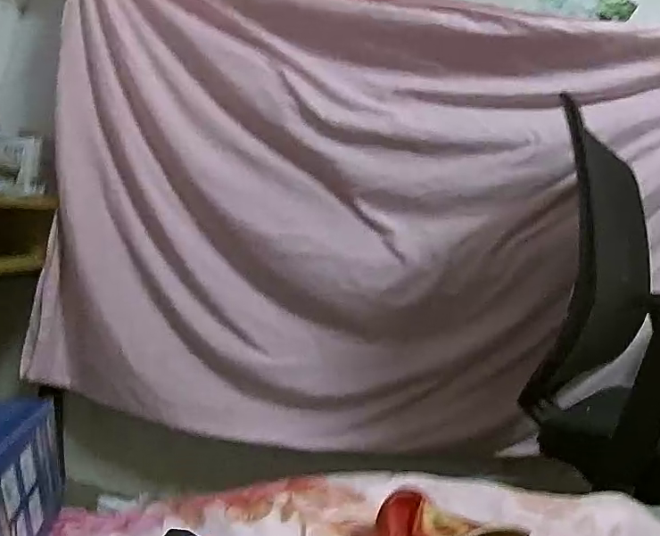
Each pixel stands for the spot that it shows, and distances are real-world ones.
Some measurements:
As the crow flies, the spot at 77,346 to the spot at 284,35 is 82.2 cm.
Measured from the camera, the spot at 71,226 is 113.2 cm away.
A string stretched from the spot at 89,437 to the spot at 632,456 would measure 123.2 cm.
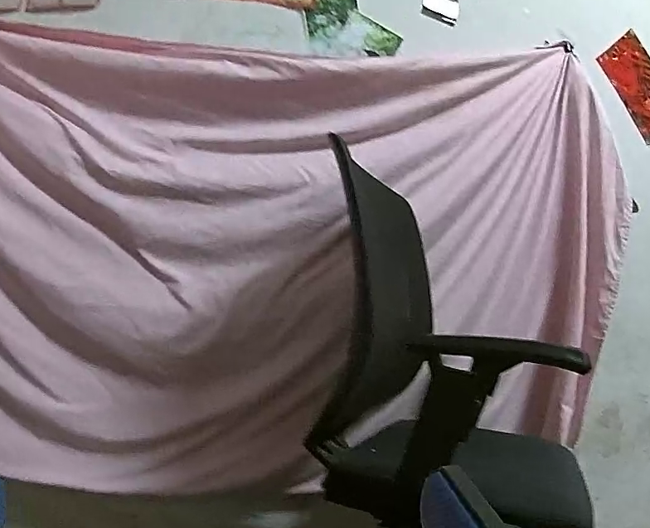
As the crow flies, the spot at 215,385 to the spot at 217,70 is 68.2 cm.
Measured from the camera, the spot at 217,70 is 104.6 cm away.
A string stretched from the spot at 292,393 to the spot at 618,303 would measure 105.9 cm.
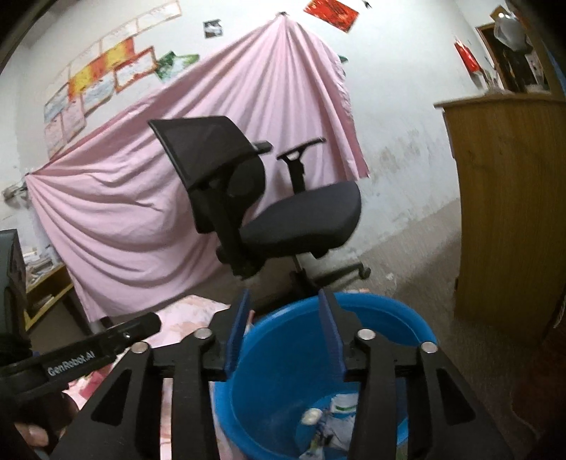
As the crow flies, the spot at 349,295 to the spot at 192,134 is 71.9 cm.
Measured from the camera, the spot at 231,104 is 90.6 cm away.
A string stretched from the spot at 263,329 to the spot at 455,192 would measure 187.8 cm.
